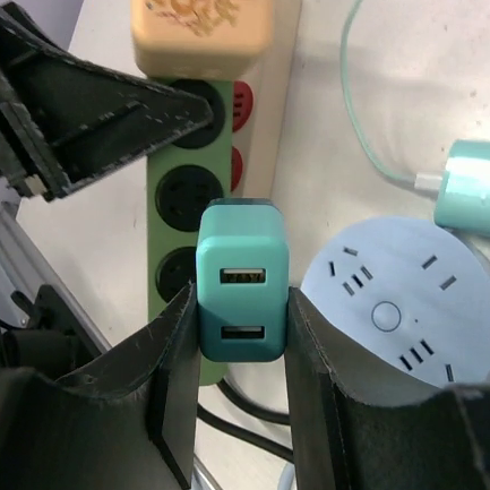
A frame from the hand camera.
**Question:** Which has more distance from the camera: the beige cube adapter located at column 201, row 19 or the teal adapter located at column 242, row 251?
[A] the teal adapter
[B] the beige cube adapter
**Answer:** B

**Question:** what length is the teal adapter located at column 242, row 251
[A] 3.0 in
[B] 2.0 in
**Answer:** B

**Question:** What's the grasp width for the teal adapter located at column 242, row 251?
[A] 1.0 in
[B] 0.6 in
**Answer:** A

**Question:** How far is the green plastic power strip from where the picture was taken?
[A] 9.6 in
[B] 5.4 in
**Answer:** A

